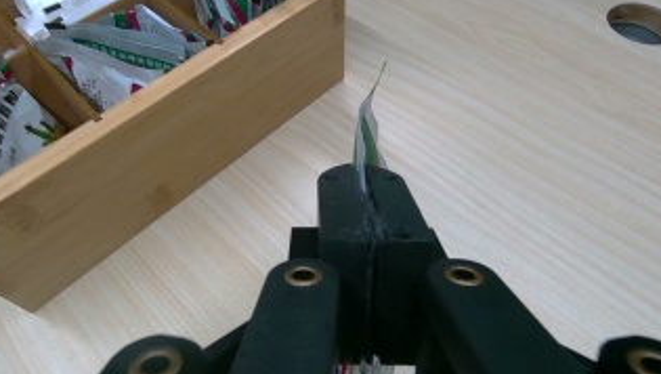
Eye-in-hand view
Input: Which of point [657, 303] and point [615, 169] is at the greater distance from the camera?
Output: Point [615, 169].
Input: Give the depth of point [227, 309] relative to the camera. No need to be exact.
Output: Approx. 23 centimeters.
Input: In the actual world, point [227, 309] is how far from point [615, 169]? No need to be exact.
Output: Approx. 23 centimeters.
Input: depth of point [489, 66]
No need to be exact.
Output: Approx. 32 centimeters.
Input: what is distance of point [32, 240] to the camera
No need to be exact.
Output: Approx. 20 centimeters.
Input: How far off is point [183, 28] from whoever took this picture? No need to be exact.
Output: Approx. 24 centimeters.
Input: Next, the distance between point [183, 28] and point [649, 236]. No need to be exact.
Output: Approx. 27 centimeters.
